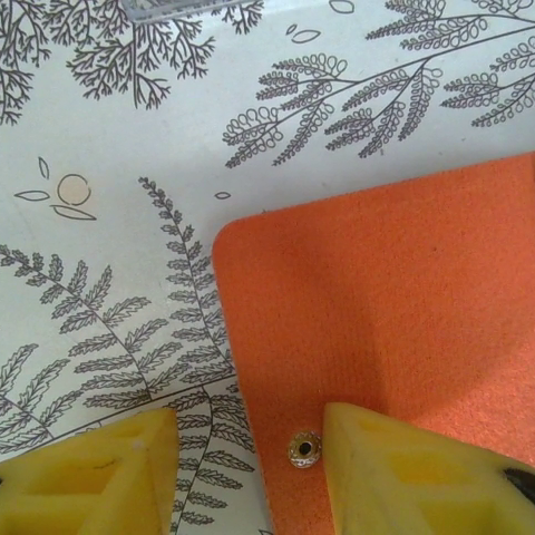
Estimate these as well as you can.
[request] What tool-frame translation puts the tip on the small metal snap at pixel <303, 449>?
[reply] Right: 1.1 centimeters; down: 0.6 centimeters; back: 0.1 centimeters.
